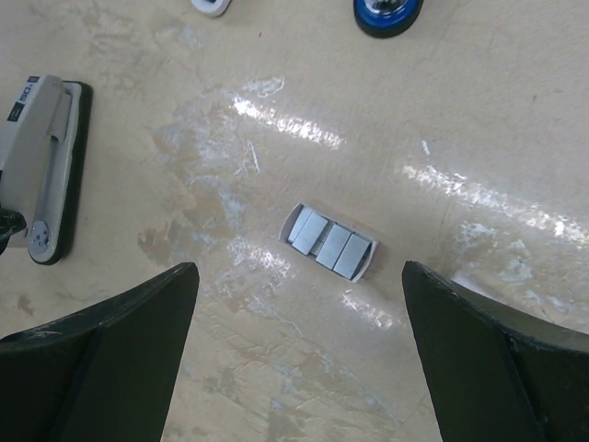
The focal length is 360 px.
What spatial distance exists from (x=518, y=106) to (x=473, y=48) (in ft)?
0.141

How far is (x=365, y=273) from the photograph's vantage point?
23.2 centimetres

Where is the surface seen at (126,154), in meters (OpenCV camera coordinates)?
(-0.143, -0.059, 0.293)

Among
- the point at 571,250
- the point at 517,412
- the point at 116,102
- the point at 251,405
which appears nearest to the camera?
the point at 517,412

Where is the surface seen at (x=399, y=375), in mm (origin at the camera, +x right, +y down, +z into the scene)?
(62, 94, 227)

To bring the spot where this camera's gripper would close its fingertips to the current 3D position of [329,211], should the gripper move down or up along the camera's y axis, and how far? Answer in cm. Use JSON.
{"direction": "up", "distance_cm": 2.8}

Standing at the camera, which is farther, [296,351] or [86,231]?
[86,231]

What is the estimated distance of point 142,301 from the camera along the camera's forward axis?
0.326 feet

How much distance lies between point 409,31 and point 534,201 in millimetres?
124

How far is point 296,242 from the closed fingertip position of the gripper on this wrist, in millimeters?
85

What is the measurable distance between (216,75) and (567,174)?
233 mm

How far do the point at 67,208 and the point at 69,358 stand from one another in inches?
11.38

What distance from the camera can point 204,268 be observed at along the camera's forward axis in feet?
0.891

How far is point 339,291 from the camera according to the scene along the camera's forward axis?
0.782 ft

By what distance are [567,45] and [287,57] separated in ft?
0.535

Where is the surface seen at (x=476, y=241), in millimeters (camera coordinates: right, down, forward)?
(102, 9, 211)

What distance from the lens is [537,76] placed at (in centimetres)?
19.9

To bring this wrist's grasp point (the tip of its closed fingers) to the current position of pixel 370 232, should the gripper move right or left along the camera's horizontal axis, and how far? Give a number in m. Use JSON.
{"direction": "right", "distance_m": 0.045}

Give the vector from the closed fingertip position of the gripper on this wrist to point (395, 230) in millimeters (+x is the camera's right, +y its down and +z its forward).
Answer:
(60, -15, 76)

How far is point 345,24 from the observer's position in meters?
0.233

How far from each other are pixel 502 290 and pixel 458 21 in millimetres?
159

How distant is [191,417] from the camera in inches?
10.97

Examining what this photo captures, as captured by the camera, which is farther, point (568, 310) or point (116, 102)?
point (116, 102)

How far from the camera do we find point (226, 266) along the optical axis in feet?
0.870

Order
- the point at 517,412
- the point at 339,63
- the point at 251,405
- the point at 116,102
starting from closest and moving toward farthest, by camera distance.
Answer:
the point at 517,412, the point at 339,63, the point at 251,405, the point at 116,102

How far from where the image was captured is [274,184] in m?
0.251
